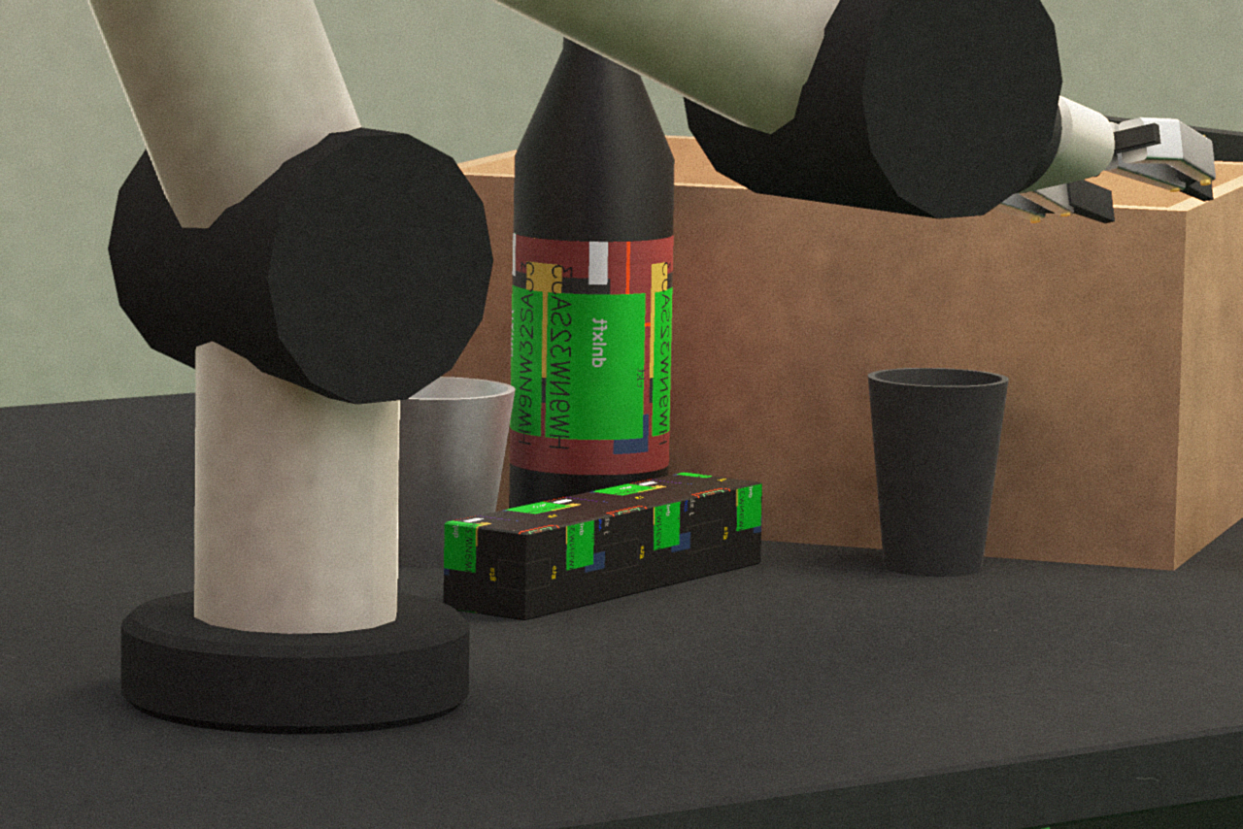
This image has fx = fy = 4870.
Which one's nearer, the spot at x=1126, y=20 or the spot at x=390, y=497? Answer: The spot at x=390, y=497
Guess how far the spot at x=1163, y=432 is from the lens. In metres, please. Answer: Approx. 2.28 meters
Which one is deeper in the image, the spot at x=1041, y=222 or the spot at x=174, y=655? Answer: The spot at x=1041, y=222
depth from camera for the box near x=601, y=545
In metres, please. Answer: Approx. 2.18 meters
